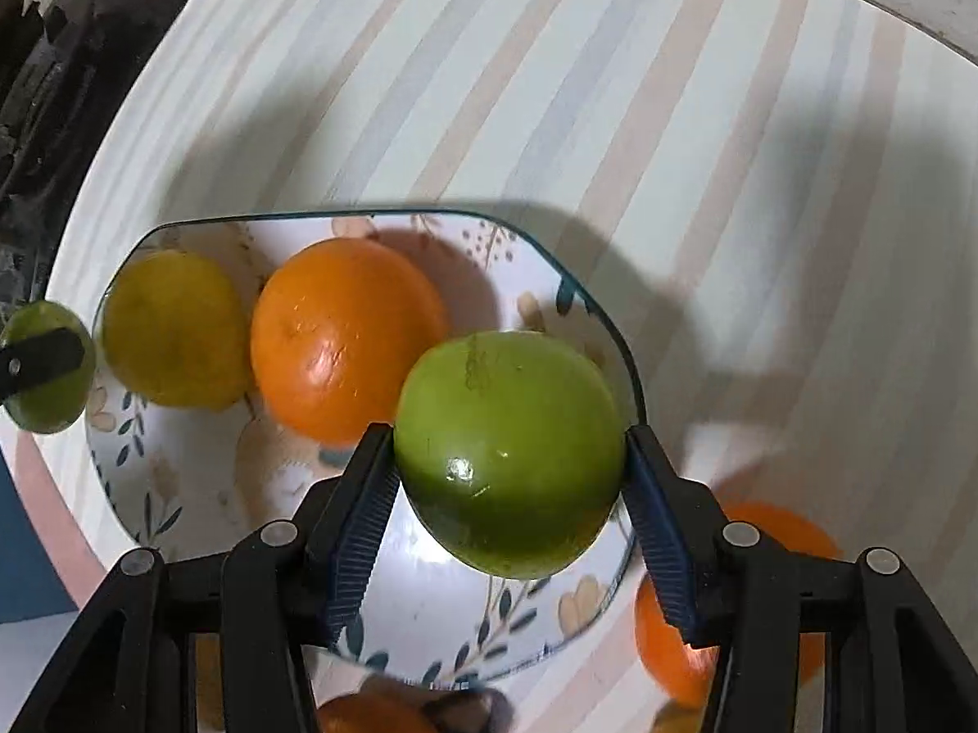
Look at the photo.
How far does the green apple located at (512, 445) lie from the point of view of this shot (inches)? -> 3.5 in
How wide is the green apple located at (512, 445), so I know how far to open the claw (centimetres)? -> 4.8 cm
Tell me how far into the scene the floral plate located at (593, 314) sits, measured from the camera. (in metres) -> 0.136 m
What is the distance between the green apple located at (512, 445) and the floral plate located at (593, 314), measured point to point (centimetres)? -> 5.6 cm
